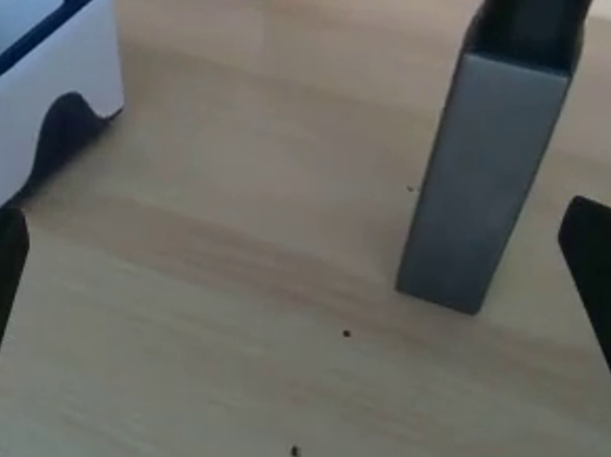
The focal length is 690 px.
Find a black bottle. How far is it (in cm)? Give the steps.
Location: (525, 36)
Edges: (452, 82), (558, 118)
Span in the image = sqrt((558 - 452)^2 + (118 - 82)^2) = 112 px
Physical span: about 3.2 cm
Depth = focal length * physical span / span in the image = 690 * 3.2 / 112 = 19.7 cm
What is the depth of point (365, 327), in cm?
25.6
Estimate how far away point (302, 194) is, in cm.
31.6
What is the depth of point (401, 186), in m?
0.326
